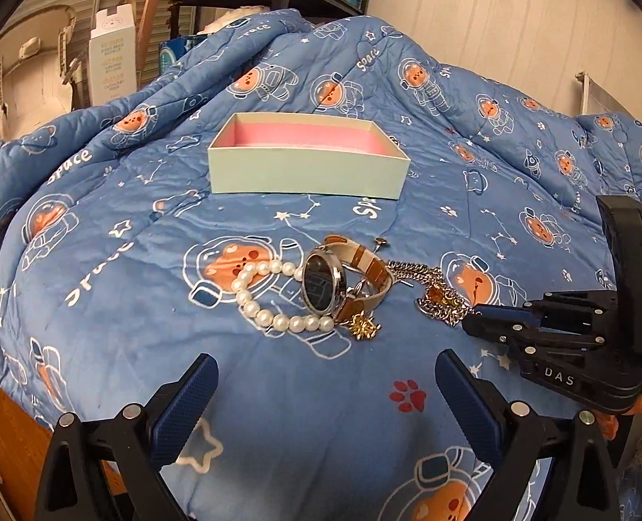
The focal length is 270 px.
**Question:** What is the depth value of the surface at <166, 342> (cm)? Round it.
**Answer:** About 13 cm.

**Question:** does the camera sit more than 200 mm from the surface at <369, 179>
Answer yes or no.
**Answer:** Yes

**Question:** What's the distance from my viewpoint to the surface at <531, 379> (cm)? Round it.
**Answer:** Roughly 11 cm from the viewpoint.

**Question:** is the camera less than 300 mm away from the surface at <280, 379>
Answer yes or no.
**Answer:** Yes

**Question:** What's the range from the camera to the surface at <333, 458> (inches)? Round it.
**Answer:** About 4 in.

